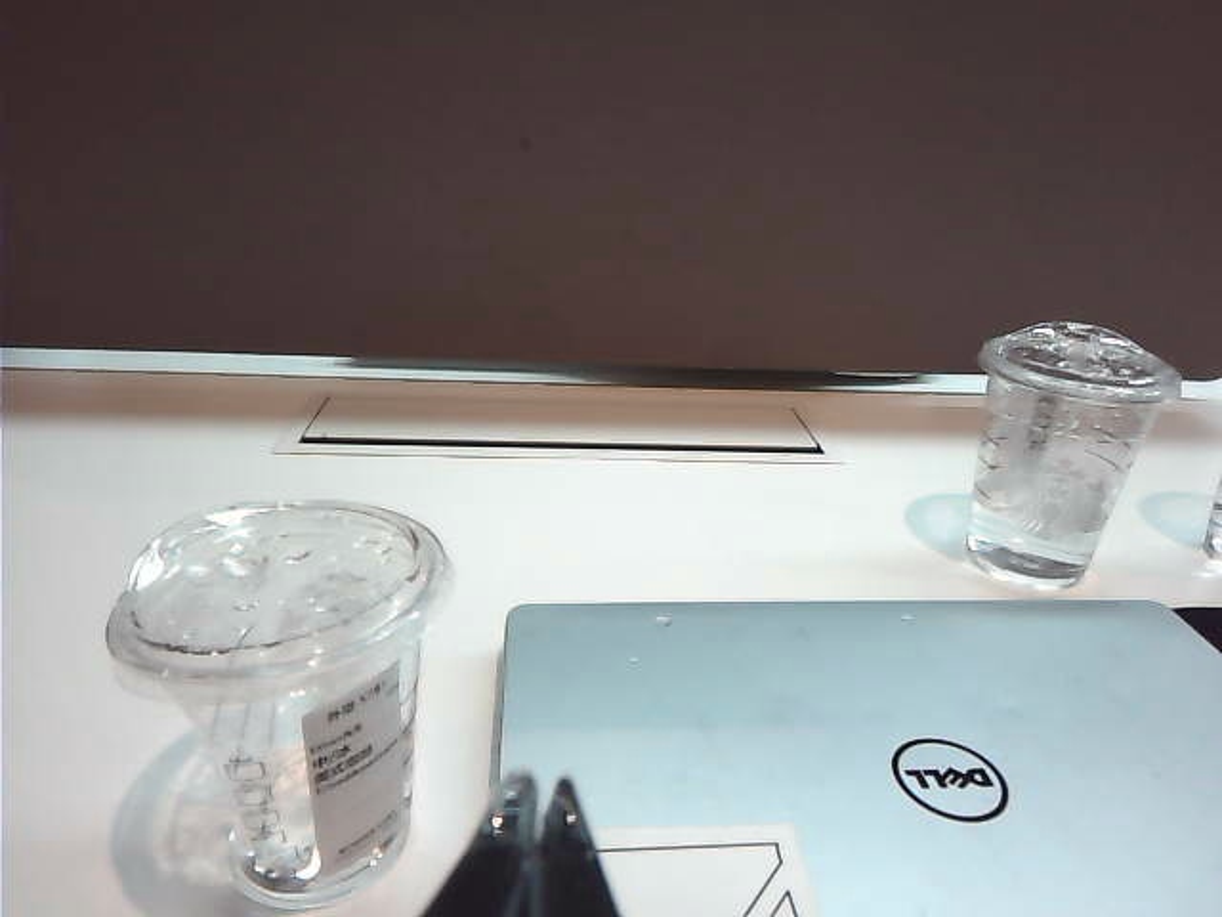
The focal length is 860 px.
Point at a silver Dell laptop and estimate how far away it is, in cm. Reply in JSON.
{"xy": [969, 759], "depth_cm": 32.5}
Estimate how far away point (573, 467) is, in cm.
59.0
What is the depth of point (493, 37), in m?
0.609
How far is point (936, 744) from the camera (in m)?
0.332
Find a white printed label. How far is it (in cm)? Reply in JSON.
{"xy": [354, 734], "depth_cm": 24.9}
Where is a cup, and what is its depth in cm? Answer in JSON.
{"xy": [273, 616], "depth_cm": 23.8}
